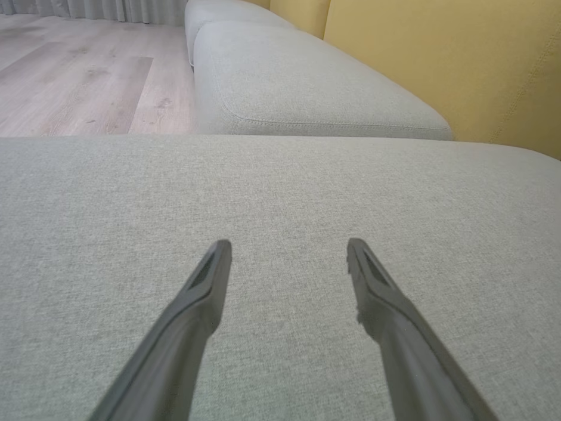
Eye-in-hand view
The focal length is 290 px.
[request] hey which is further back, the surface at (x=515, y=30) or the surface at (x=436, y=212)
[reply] surface at (x=515, y=30)
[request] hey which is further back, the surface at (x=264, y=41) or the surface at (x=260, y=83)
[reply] surface at (x=264, y=41)
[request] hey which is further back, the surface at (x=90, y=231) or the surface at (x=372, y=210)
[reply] surface at (x=372, y=210)
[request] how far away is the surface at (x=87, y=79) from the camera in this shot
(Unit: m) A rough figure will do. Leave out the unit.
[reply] 1.53
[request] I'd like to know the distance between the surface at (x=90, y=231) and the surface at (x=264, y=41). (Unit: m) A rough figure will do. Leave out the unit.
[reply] 0.92
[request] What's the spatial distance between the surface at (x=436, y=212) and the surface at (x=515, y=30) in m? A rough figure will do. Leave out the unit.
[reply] 0.58
